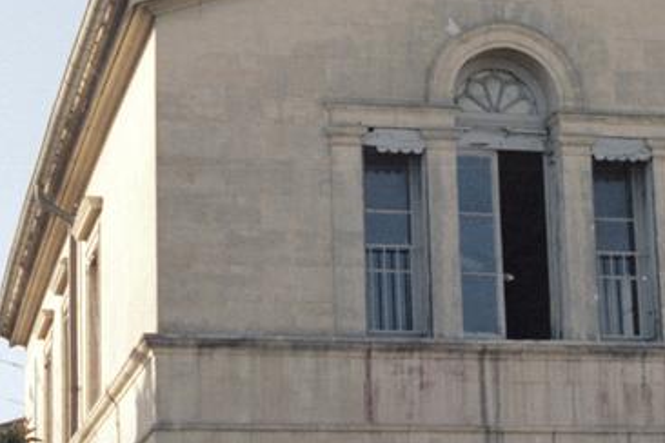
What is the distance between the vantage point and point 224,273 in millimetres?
23141

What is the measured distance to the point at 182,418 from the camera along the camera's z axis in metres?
22.4

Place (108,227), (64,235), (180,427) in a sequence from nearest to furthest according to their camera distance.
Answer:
(180,427) < (108,227) < (64,235)

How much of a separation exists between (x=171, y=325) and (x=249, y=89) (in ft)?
9.91

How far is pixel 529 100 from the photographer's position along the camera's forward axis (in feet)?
81.8

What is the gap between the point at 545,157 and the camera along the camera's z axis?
2475 centimetres

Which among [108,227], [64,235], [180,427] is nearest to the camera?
[180,427]

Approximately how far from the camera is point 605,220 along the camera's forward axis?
24.9 meters

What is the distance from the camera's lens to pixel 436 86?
2425 centimetres

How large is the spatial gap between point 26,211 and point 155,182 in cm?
1241

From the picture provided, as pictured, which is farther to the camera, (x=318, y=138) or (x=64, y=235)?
(x=64, y=235)

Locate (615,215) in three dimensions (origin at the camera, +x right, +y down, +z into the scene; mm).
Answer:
(3477, -77, 24981)

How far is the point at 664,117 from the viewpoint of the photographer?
24.9 metres

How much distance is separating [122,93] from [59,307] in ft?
32.2

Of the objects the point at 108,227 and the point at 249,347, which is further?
the point at 108,227

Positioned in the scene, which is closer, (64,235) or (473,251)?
(473,251)

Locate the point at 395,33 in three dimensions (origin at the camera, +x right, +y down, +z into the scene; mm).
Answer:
(751, -2252, 24379)

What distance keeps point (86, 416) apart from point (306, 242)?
24.2ft

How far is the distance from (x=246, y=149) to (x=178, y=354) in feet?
8.67

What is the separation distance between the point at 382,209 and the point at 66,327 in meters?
10.7

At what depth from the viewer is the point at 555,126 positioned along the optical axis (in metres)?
24.5

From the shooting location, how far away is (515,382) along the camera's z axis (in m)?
23.4

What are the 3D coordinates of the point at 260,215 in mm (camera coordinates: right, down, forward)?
(-830, -73, 23433)
